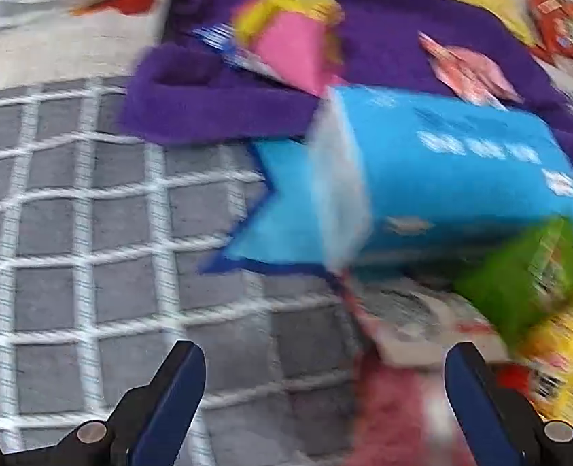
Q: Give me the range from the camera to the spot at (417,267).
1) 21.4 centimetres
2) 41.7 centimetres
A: 1)
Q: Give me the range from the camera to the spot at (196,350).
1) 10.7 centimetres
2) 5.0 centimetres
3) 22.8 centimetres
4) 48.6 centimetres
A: 1)
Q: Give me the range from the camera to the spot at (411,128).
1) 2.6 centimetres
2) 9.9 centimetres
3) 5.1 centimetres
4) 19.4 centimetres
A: 4)
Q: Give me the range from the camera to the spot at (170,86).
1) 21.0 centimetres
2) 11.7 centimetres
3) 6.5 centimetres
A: 1)
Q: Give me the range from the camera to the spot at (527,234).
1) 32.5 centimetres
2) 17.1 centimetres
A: 2)
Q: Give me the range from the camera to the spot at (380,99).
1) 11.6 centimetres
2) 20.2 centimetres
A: 2)
